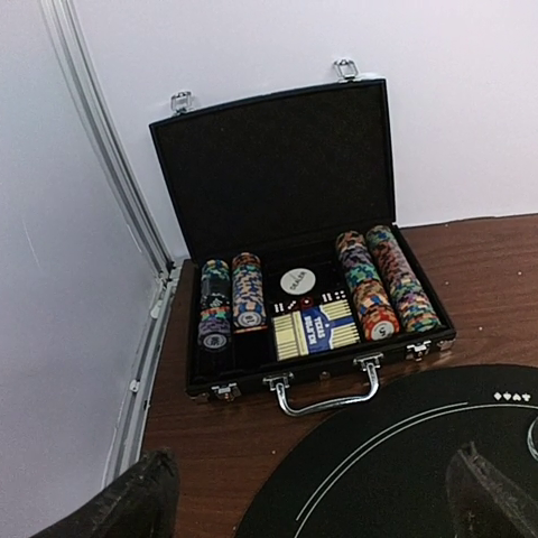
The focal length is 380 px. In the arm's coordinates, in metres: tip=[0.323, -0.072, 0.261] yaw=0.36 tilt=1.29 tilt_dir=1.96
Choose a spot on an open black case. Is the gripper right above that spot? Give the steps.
Open black case: pixel (276, 168)
Where the gripper would land: below the picture
Offset right in the picture ≈ -0.059 m
Offset up in the picture ≈ 0.409 m
Picture right, in the arm's axes = (cos(yaw), sin(yaw)) = (cos(0.36), sin(0.36)) = (0.936, 0.352)
Picture up, in the arm's axes = (-sin(yaw), cos(yaw)) = (-0.352, 0.936)
Move = offset right * picture right + offset up * picture up = -0.059 * (0.936, 0.352) + 0.409 * (-0.352, 0.936) = (-0.199, 0.362) m
New position = tip + move = (0.323, -0.072) + (-0.199, 0.362) = (0.124, 0.290) m
Length of the move = sqrt((-0.199)^2 + 0.362^2) = 0.413 m
Lined up (within 0.02 m)? 0.413 >= 0.02, so no
